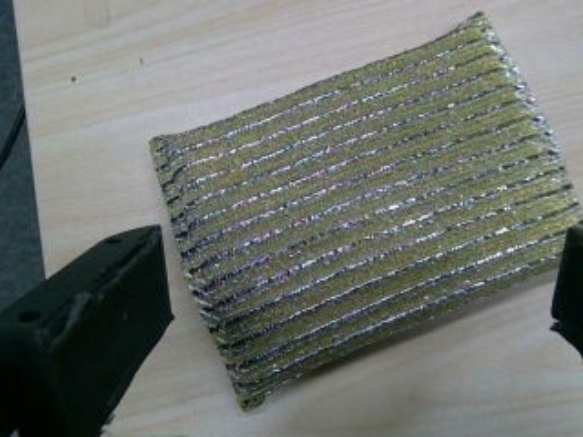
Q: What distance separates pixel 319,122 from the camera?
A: around 5.7 inches
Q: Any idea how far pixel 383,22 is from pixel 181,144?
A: around 3.6 inches
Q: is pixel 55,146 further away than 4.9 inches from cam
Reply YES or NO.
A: YES
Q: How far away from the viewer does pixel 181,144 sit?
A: around 6.0 inches
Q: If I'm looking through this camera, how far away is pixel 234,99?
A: around 6.0 inches
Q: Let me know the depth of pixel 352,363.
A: around 5.2 inches
